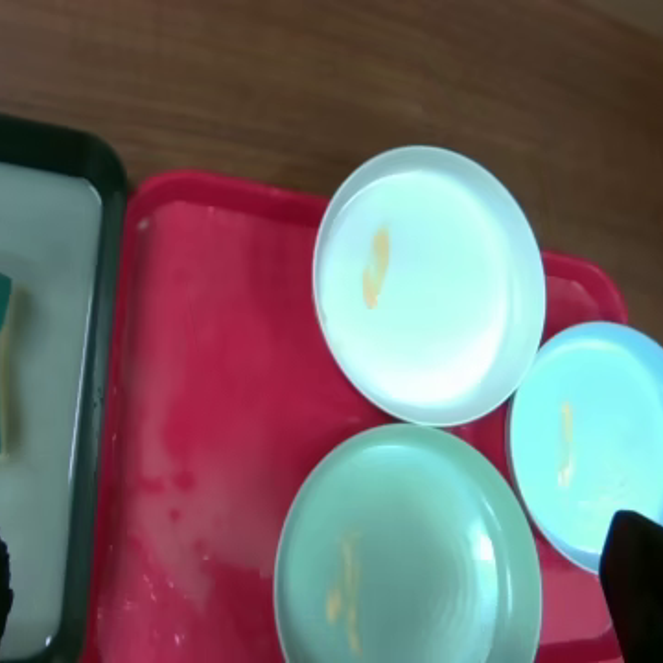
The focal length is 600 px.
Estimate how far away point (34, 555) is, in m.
0.295
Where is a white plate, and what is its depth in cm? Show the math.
Position in the image: (428, 275)
Opposite edges: (429, 148), (429, 424)
Size in the image = 424 − 148 = 276 px
Real size ≈ 18.2 cm
Distance from the camera = focal length × real size ÷ size in the image = 600 × 18.2 ÷ 276 = 39.6 cm
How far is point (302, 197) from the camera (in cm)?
38.3
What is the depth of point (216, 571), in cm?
33.1
